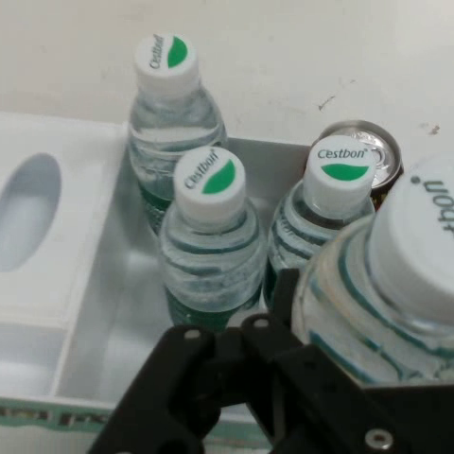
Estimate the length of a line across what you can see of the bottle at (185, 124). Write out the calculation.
Actual size: about 5.6 cm
Opposite edges: (129, 141), (221, 115)
Apparent size = sqrt((221 - 129)^2 + (141 - 115)^2) = 96 px
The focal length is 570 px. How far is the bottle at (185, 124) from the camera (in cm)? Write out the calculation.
Depth = focal length * actual size / apparent size = 570 * 5.6 / 96 = 33.2 cm
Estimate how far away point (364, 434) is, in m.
0.09
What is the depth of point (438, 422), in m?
0.11
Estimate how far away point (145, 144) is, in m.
0.33
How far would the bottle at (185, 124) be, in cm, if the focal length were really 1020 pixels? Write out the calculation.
Depth = focal length * actual size / apparent size = 1020 * 5.6 / 96 = 59.5 cm
